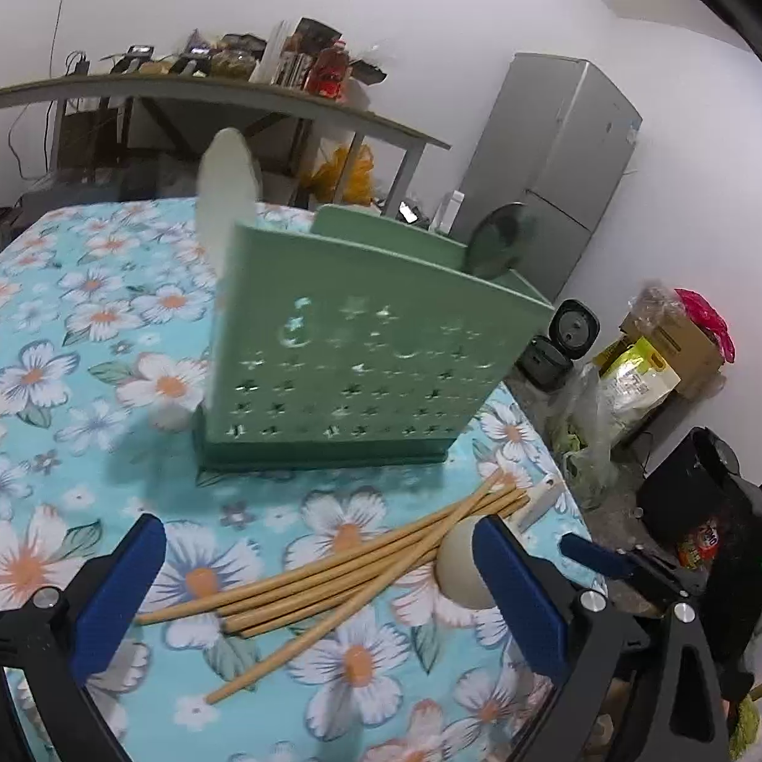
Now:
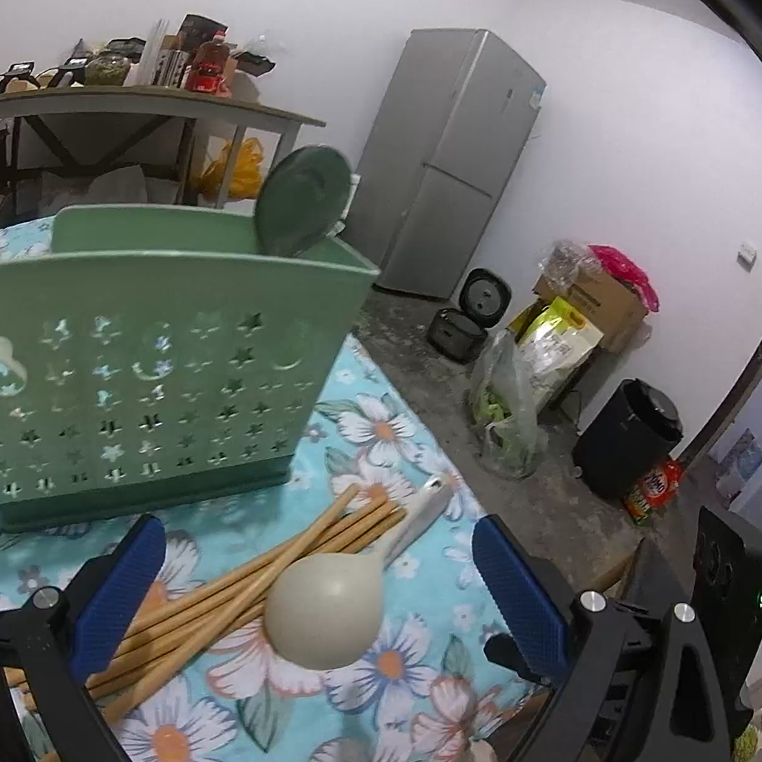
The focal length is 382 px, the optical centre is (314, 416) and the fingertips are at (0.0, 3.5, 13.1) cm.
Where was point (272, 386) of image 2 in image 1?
[468, 379]
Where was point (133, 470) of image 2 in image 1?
[347, 430]
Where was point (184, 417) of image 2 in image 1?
[405, 392]
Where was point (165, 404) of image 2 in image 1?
[398, 379]
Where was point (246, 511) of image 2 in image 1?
[419, 479]
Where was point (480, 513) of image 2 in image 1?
[577, 512]
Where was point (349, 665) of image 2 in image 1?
[490, 608]
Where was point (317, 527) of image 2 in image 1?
[474, 498]
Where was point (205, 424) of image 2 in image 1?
[415, 400]
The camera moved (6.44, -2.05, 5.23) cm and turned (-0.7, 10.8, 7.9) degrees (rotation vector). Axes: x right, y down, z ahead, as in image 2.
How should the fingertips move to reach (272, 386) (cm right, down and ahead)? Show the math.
Same point in image 1: (468, 379)
Lens distortion: too large to triangulate
Depth ≈ 17.1 cm
Right of the camera = (x - centre x) * depth / focal length = (272 - 314) * 17.1 / 382 = -1.9 cm
Down from the camera = (y - centre y) * depth / focal length = (386 - 416) * 17.1 / 382 = -1.3 cm
Offset = (right, down, depth) - fingertips = (-1.9, -1.3, 17.1) - (0.0, 3.5, 13.1) = (-1.9, -4.8, 4.0) cm
If I closed now, would that point be between the fingertips? no
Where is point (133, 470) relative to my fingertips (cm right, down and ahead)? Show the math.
Same point in image 1: (347, 430)
Lens distortion: too large to triangulate
Depth ≈ 16.4 cm
Right of the camera ≈ -8.5 cm
Down from the camera ≈ 2.6 cm
Offset = (right, down, depth) - fingertips = (-8.5, 2.6, 16.4) - (0.0, 3.5, 13.1) = (-8.5, -0.9, 3.3) cm
If I closed now, would that point be between the fingertips? no
